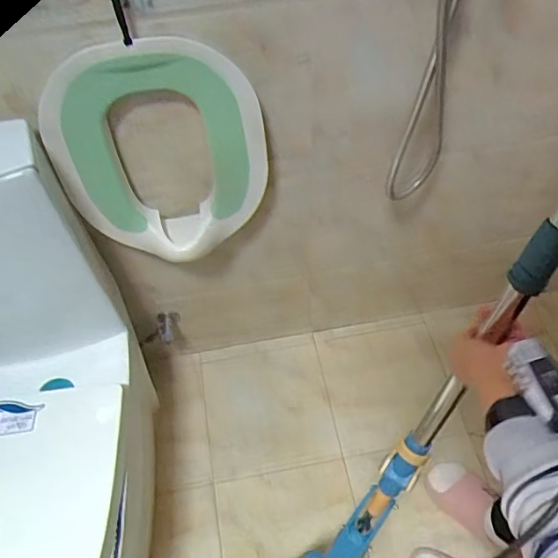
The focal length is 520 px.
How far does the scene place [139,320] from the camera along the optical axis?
1.146 meters

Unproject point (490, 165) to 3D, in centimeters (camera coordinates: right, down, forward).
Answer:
(39.5, -21.1, 96.8)

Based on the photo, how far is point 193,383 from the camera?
1270 millimetres

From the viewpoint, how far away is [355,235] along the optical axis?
3.501ft

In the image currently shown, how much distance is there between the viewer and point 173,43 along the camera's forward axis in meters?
0.622

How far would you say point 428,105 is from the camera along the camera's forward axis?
2.306 feet

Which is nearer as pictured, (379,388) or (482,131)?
(482,131)

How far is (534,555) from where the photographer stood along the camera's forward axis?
0.321 m

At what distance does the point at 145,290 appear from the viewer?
109.2 centimetres

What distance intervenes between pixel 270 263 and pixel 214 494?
1.729 ft

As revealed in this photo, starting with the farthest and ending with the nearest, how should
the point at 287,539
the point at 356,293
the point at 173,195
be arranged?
the point at 356,293 > the point at 287,539 > the point at 173,195

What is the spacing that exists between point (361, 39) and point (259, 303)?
645 mm

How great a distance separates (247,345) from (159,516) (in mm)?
436

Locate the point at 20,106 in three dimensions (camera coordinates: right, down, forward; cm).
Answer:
(-34.8, -23.3, 69.8)

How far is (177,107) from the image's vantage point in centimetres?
71.6

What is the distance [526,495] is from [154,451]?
3.087 ft

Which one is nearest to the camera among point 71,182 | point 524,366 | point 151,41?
point 524,366

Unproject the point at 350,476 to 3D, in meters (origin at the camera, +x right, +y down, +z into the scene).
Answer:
(0.162, 0.446, 1.170)

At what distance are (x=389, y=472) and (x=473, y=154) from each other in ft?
1.894

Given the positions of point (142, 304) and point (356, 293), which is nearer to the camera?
point (142, 304)

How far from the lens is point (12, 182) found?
624 millimetres

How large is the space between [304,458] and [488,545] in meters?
0.413

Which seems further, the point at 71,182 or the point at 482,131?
the point at 482,131
